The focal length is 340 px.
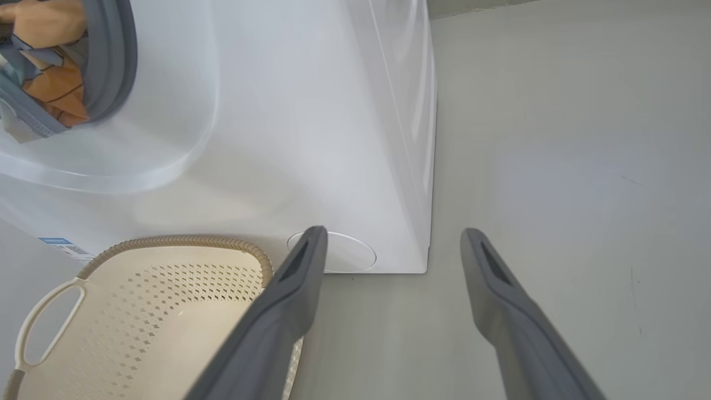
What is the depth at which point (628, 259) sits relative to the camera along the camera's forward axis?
36.8cm

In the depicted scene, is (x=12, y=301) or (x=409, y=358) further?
(x=12, y=301)

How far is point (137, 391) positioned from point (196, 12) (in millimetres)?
481

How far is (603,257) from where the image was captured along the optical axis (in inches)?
14.94

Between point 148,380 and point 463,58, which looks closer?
point 148,380

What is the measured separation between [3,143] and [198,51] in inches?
11.59

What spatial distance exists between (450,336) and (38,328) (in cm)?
46.7

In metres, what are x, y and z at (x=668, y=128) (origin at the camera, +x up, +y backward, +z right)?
(0.107, -0.457, 0.471)

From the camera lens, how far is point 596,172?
451mm

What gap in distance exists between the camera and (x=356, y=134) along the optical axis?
0.244m

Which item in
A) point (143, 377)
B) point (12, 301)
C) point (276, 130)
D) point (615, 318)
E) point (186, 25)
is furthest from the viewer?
point (12, 301)

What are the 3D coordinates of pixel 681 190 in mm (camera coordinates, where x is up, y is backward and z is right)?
(11, -396, 422)

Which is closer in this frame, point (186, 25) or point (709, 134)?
point (186, 25)

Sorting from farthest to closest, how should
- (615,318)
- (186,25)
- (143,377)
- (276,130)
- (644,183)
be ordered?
(143,377)
(644,183)
(615,318)
(276,130)
(186,25)

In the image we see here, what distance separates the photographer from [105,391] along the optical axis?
0.441 meters

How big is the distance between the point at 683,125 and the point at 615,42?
0.874ft

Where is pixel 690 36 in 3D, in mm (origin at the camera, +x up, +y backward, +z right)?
(314, -562, 644)

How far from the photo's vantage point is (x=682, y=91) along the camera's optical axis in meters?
0.488

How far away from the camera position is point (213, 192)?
0.340 meters

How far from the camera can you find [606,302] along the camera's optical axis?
13.79 inches

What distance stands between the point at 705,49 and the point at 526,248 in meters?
0.550

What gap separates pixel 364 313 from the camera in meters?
0.432

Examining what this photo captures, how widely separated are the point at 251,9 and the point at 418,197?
0.238m
